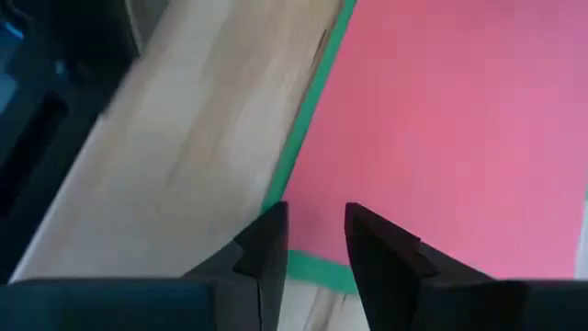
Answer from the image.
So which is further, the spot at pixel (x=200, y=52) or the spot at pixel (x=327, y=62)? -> Probably the spot at pixel (x=327, y=62).
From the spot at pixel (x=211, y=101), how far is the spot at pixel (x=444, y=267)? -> Straight line: 8.6 centimeters.
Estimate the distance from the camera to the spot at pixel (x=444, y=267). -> I'd say 6.1 centimeters.
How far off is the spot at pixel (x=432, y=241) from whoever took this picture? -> Maybe 14.0 centimeters.
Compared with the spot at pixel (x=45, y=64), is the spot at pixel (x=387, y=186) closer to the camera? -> no
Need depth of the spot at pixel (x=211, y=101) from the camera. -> Estimated at 10.5 centimeters.
